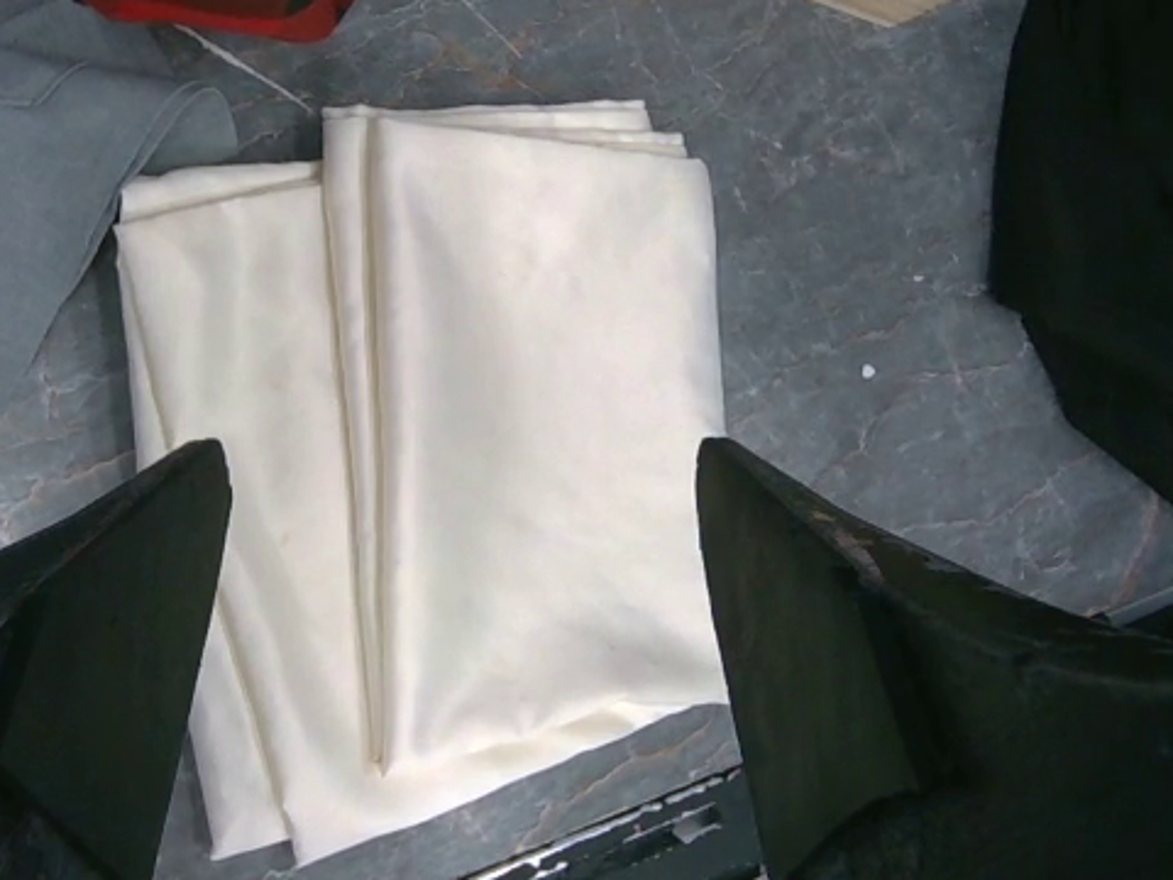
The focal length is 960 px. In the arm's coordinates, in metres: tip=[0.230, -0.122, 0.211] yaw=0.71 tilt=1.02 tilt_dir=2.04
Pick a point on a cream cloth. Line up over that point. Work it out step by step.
Cream cloth: pixel (492, 358)
Going straight down, the gripper lands at: (264, 436)
Error right in the picture ~ 0.082 m
Error up in the picture ~ 0.027 m
Picture right, in the arm's axes = (cos(yaw), sin(yaw)) = (cos(0.71), sin(0.71)) = (0.758, 0.652)
Picture up, in the arm's axes = (-sin(yaw), cos(yaw)) = (-0.652, 0.758)
Move = error right * picture right + error up * picture up = 0.082 * (0.758, 0.652) + 0.027 * (-0.652, 0.758) = (0.045, 0.074) m
Goal = tip + move = (0.230, -0.122) + (0.045, 0.074) = (0.275, -0.048) m
Distance to move = sqrt(0.045**2 + 0.074**2) = 0.087 m
Lined up to begin with (within 0.02 m)? 0.087 >= 0.02, so no
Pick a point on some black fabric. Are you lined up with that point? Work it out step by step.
Black fabric: pixel (1118, 167)
Going straight down, the gripper lands at: (264, 436)
Error right in the picture ~ 0.399 m
Error up in the picture ~ 0.122 m
Picture right, in the arm's axes = (cos(yaw), sin(yaw)) = (cos(0.71), sin(0.71)) = (0.758, 0.652)
Picture up, in the arm's axes = (-sin(yaw), cos(yaw)) = (-0.652, 0.758)
Move = error right * picture right + error up * picture up = 0.399 * (0.758, 0.652) + 0.122 * (-0.652, 0.758) = (0.223, 0.353) m
Goal = tip + move = (0.230, -0.122) + (0.223, 0.353) = (0.453, 0.231) m
Distance to move = sqrt(0.223**2 + 0.353**2) = 0.418 m
Lined up (within 0.02 m)? 0.418 >= 0.02, so no
